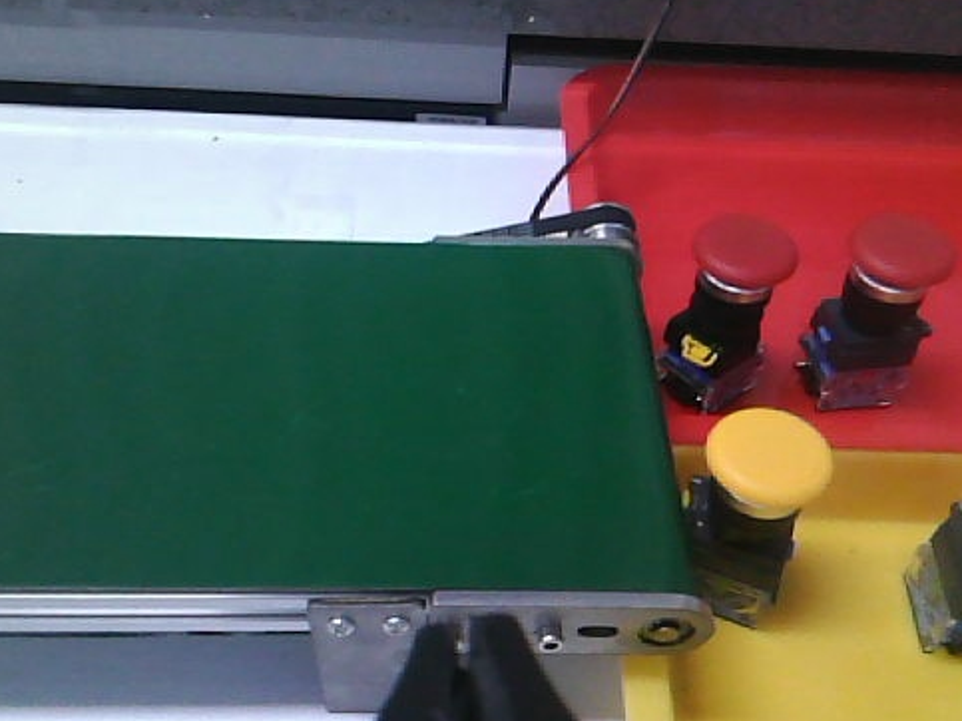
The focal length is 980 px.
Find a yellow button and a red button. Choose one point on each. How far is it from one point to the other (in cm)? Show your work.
Yellow button: pixel (769, 457), depth ≈ 29.6 cm
Red button: pixel (745, 251), depth ≈ 35.5 cm
Difference across the image ≈ 7.3 cm
Depth difference = 35.5 - 29.6 = 5.9 cm
Straight-line distance = sqrt(difference across the image^2 + depth difference^2) = sqrt(7.3^2 + 5.9^2) = 9.4 cm
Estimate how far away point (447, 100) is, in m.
0.54
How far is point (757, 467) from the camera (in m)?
0.29
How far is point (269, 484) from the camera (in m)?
0.29
